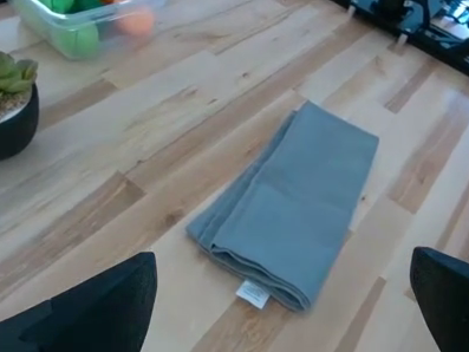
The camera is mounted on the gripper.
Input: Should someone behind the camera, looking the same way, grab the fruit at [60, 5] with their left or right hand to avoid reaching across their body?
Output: Left
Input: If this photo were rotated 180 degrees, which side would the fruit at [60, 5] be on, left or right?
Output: Right
